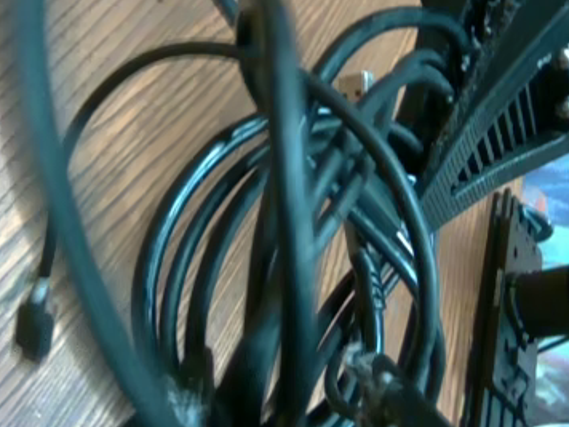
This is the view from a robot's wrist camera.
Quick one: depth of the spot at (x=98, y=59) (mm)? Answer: 303 millimetres.
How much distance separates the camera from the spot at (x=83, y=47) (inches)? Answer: 11.8 inches.
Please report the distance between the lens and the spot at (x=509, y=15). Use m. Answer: 0.137 metres.
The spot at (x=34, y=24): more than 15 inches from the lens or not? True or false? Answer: False.
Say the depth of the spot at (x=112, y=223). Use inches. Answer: 11.1 inches.
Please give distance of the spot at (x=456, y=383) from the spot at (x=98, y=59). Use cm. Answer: 37.5 centimetres.
